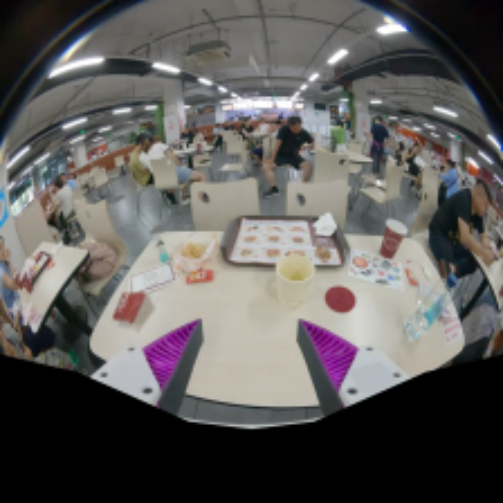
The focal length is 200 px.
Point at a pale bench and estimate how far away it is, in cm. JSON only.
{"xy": [248, 337], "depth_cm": 42.1}
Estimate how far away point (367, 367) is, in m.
0.07
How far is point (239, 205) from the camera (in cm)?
96.6
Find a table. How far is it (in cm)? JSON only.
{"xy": [236, 315], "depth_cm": 47.1}
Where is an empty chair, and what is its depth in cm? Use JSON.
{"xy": [225, 200], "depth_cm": 95.6}
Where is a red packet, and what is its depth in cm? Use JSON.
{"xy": [131, 306], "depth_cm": 44.7}
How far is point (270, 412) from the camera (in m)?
0.80
